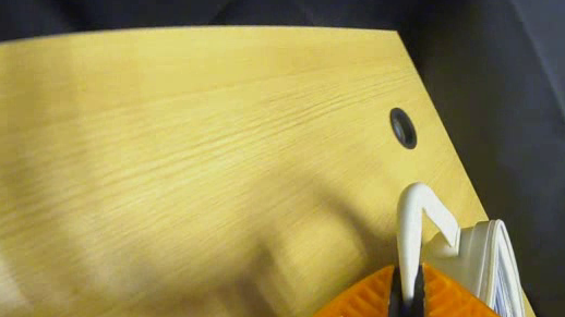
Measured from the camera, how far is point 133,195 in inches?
6.73

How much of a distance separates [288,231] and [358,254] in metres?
0.073

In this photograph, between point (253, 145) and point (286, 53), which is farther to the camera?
point (286, 53)

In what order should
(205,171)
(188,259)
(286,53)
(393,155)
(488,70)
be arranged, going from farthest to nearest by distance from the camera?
(488,70) → (393,155) → (286,53) → (205,171) → (188,259)

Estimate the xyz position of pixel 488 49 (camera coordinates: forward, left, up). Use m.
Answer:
(0.426, -0.291, 0.183)

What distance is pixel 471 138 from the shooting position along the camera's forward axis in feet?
1.624

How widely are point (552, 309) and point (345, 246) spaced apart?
1.959 feet

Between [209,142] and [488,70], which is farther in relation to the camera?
[488,70]

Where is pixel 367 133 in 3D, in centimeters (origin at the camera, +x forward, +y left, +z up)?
(34.4, -8.4, 2.8)

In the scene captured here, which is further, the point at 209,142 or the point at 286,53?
the point at 286,53

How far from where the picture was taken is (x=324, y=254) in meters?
0.244

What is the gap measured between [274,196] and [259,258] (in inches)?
1.96

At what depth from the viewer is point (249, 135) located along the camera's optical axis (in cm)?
24.1

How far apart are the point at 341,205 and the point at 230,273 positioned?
12.4 centimetres

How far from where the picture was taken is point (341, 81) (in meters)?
0.348

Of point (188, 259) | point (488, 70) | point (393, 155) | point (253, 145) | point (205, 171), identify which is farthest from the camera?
point (488, 70)

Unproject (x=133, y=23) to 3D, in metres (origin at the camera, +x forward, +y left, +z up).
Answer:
(0.605, 0.322, 0.272)

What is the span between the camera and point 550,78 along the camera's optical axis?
37.8cm

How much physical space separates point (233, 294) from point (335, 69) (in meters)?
0.262

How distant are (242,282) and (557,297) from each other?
2.135 feet

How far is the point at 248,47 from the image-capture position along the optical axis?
0.879 feet

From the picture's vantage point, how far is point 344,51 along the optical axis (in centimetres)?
37.2

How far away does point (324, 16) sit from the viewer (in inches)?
22.93
